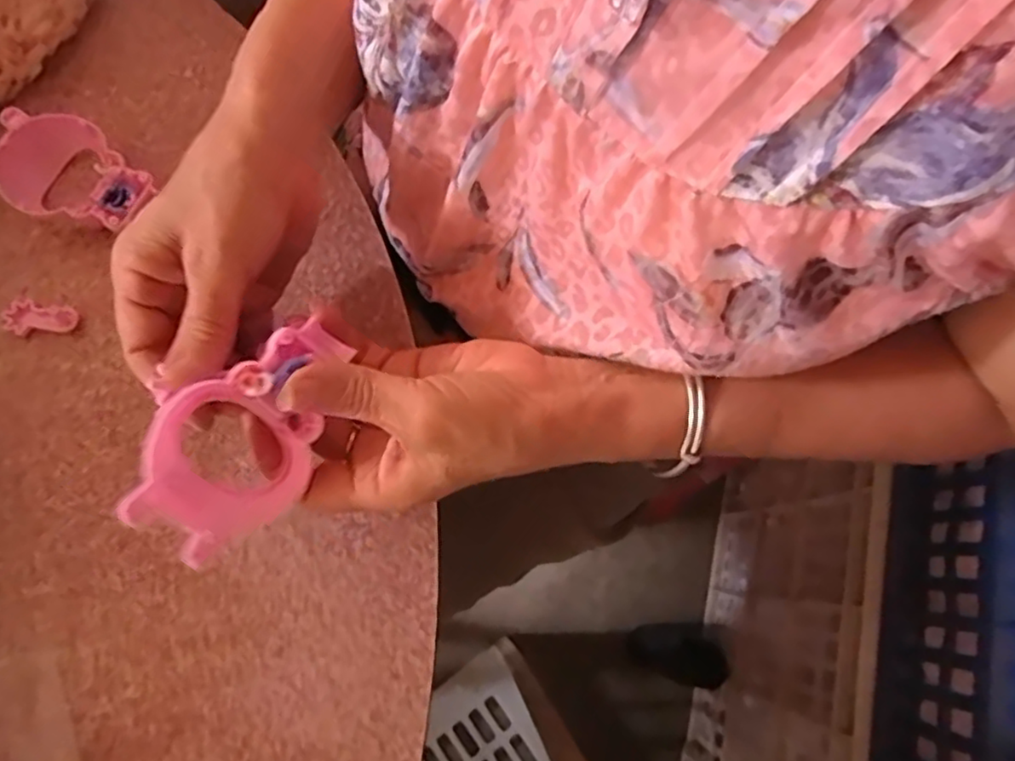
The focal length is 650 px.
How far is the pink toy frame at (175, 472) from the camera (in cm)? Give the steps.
Endpoints: (294, 323), (197, 568)
True size ≈ 10.5 cm
Size in the image = √((294 - 197)² + (568 - 323)²) = 264 px
Distance from the camera = focal length × true size / size in the image = 650 × 10.5 / 264 = 25.9 cm
